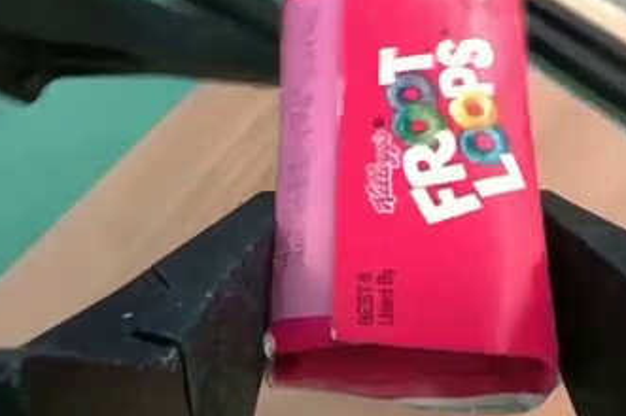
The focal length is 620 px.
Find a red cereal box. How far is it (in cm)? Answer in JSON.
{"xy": [411, 305], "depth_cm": 8.3}
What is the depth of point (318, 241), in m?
0.09
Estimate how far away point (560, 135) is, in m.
0.22
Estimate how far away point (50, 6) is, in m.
0.13
